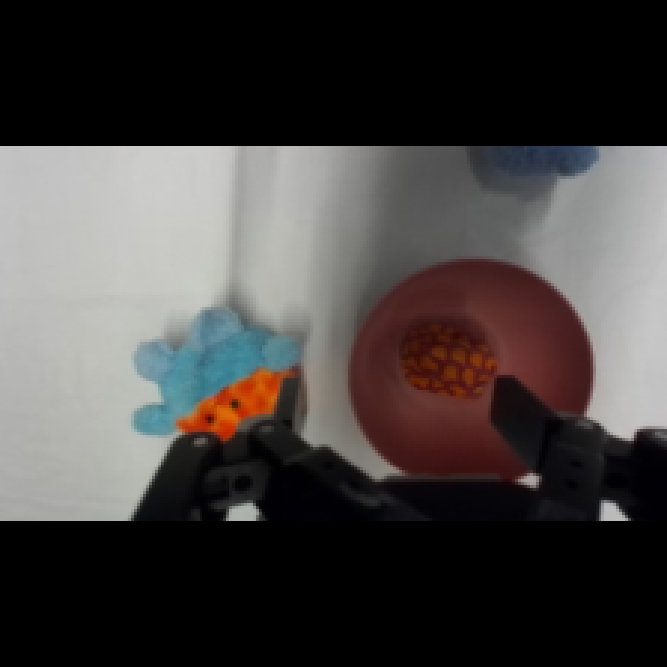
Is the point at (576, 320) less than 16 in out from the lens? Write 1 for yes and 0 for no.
1

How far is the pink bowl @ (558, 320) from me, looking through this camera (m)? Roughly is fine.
0.27 m

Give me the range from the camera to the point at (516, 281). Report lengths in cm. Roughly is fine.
27 cm

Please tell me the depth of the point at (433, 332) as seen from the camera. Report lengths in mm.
315 mm

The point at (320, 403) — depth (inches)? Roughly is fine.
14 in

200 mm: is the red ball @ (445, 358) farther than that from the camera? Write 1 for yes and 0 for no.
1

